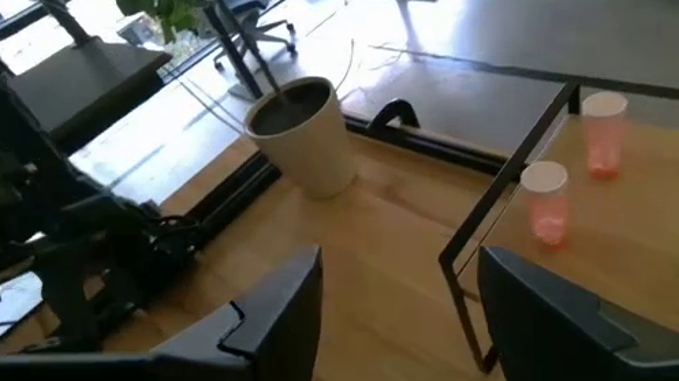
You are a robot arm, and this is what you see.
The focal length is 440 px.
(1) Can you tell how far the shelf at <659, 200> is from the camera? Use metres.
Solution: 0.293
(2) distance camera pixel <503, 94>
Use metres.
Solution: 1.997
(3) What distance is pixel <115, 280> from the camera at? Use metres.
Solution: 0.618
